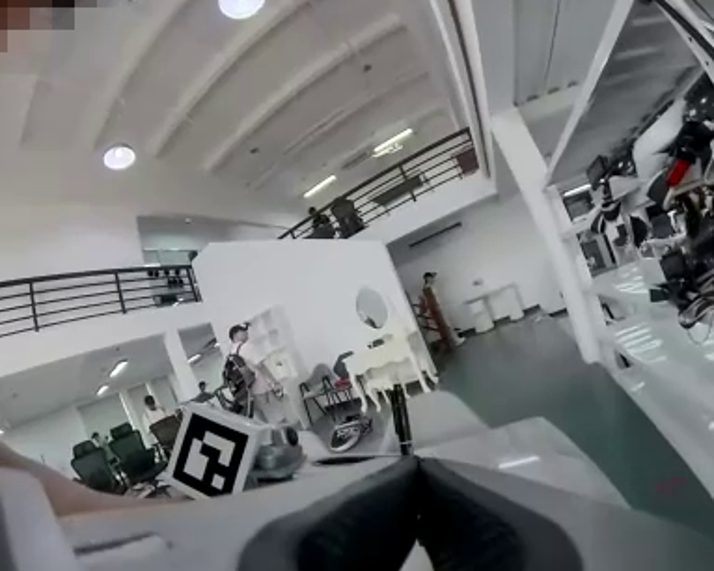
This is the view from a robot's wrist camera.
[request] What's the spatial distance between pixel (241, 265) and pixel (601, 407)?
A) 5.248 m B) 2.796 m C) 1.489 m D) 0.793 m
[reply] A
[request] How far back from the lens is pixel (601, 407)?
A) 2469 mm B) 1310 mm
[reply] B
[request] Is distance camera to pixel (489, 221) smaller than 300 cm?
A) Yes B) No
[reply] B
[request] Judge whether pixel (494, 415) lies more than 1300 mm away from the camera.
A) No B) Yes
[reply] B
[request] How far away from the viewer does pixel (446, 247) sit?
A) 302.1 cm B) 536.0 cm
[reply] B
